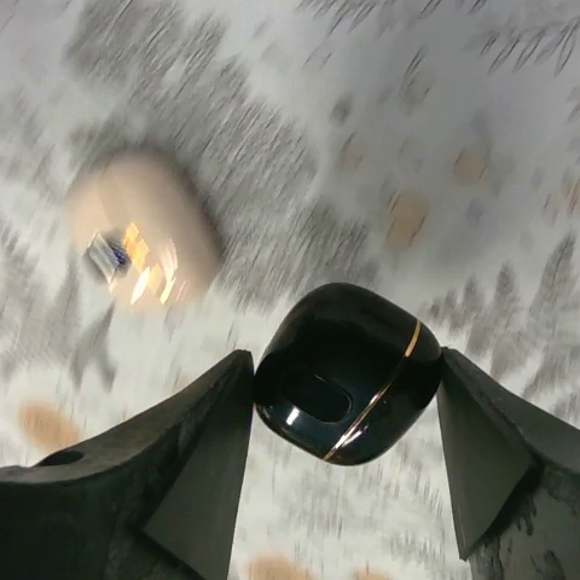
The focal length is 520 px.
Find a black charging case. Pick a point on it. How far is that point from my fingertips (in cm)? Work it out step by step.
Where the fingertips would meet: at (345, 360), depth ≈ 14.9 cm
Black charging case: at (352, 363), depth ≈ 12.8 cm
Ahead = object depth - fingertip depth = 12.8 - 14.9 = -2.1 cm
Right of the fingertips ≈ 0.2 cm
Down from the fingertips ≈ -0.2 cm
Straight-line distance = √(ahead² + right² + down²) = √((-2.1)² + 0.2² + (-0.2)²) = 2.1 cm
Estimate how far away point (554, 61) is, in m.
0.134
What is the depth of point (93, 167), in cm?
18.8
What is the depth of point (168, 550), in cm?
7.6
